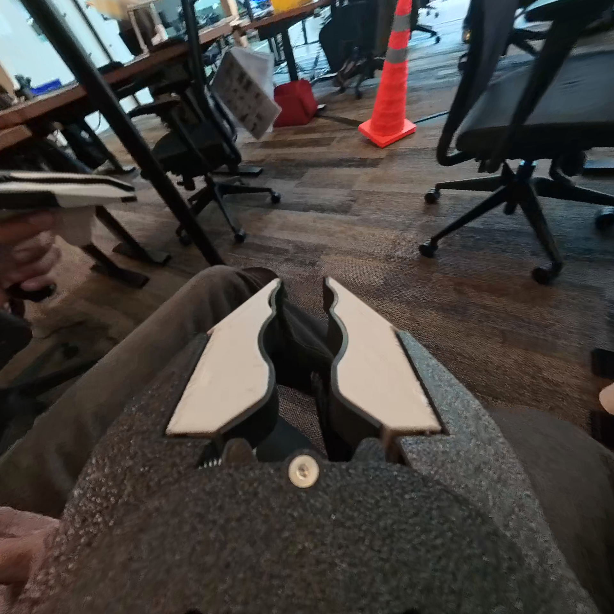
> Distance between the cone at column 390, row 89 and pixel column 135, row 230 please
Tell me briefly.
Approximately 197.4 centimeters.
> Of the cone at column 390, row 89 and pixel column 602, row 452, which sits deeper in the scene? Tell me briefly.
The cone at column 390, row 89 is deeper.
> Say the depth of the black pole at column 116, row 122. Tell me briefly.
I'd say 58.9 centimeters.
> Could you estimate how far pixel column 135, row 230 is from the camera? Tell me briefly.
Looks like 192.2 centimeters.
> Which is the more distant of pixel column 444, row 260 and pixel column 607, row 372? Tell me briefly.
Pixel column 444, row 260 is further away.
